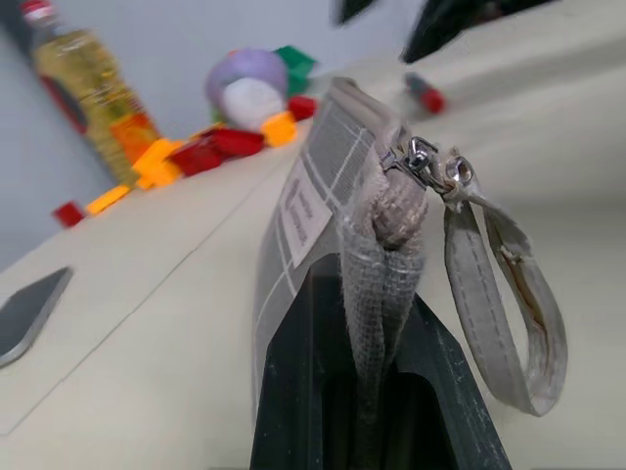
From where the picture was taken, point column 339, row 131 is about 138 millimetres away.
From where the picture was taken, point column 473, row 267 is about 82 millimetres away.
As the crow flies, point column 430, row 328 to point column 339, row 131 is 89 millimetres.
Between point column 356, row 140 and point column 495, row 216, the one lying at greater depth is point column 356, row 140.
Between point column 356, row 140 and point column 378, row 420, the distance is 86 millimetres.
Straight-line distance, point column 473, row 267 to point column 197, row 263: 246 millimetres.
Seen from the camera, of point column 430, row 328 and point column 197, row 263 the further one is point column 197, row 263.
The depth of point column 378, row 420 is 62 millimetres.
